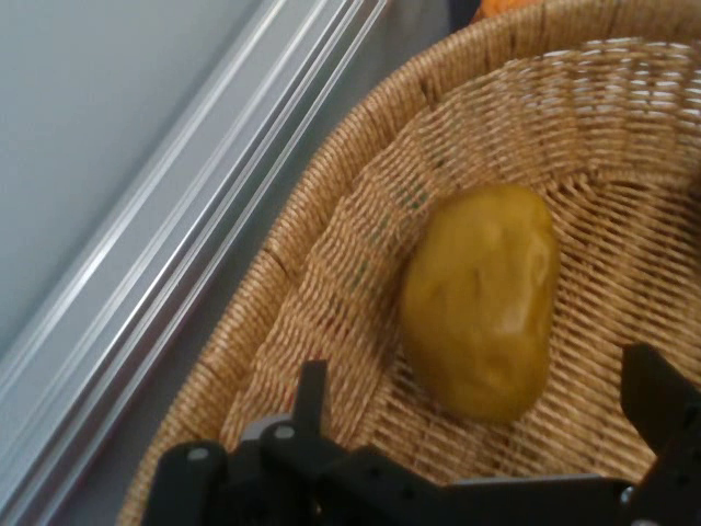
**Question:** i need the depth for the yellow-brown potato near x=481, y=302
**Answer:** 0.241m.

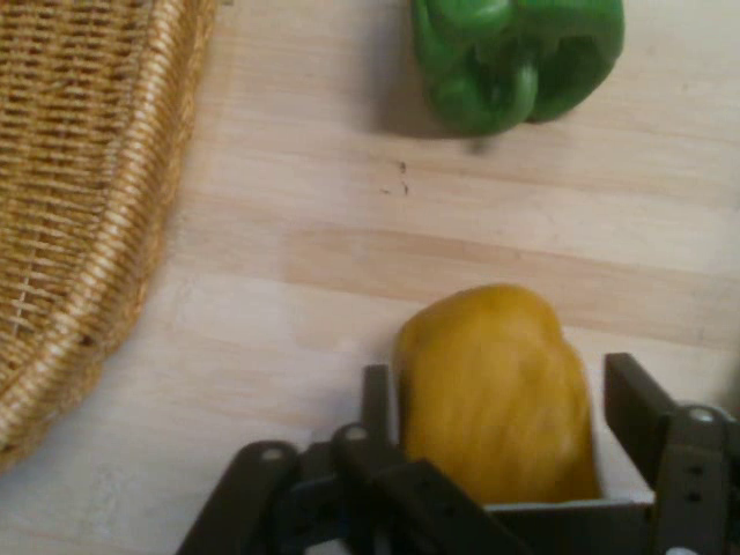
**Question:** i need the depth for the basket near x=68, y=195
**Answer:** 0.259m.

